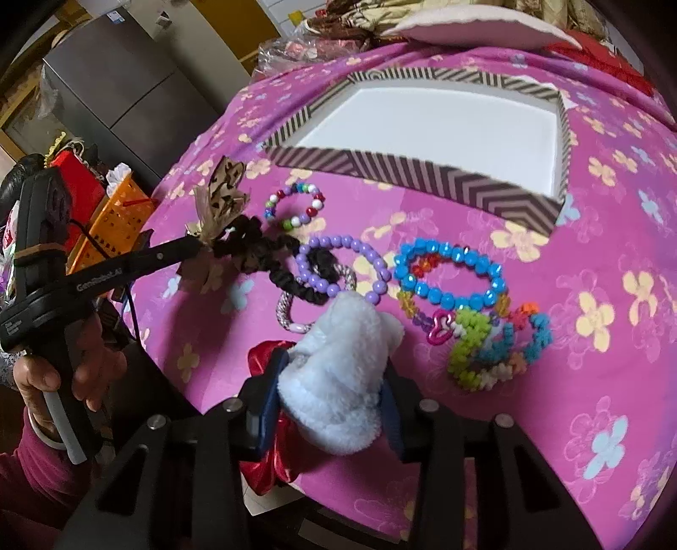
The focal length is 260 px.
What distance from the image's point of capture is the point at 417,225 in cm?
18.8

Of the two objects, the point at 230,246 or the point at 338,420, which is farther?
the point at 230,246

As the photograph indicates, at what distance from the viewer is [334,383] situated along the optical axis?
0.087 metres

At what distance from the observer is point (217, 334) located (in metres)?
0.226

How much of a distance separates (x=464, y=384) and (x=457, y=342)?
26 millimetres

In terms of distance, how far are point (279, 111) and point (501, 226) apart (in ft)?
1.430

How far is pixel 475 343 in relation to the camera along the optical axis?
0.122 m

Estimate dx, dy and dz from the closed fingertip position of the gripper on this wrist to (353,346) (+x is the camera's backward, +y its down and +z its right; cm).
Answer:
(3.6, -1.5, 0.9)

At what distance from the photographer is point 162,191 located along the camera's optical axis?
1.844 feet

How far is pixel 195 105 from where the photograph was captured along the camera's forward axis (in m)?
1.059

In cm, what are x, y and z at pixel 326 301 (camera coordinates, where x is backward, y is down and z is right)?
(-18.7, 0.9, 0.0)

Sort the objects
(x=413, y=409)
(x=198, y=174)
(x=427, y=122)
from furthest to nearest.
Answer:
(x=198, y=174) → (x=427, y=122) → (x=413, y=409)

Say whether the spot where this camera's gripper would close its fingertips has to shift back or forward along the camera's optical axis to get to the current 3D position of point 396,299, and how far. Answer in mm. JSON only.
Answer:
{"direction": "forward", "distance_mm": 39}

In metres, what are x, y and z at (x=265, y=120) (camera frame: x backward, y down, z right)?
(-0.406, -0.319, -0.116)

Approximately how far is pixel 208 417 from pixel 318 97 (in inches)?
16.20

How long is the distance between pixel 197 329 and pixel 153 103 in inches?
54.78

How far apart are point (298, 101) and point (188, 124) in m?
1.144

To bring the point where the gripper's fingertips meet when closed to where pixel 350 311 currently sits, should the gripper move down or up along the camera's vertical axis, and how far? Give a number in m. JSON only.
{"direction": "up", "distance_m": 0.028}

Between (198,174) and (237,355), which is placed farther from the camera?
(198,174)

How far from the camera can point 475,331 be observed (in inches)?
4.87

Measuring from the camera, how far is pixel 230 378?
7.77 inches

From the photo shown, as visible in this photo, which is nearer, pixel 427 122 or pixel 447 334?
pixel 447 334

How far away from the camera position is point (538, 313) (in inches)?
4.58

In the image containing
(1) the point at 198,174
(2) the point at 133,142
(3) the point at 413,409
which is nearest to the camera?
(3) the point at 413,409

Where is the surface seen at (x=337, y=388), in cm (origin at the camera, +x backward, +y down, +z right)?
(-8.7, 3.5, 0.4)

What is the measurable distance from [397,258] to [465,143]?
6.28 inches

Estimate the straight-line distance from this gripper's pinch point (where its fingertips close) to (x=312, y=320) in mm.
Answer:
62
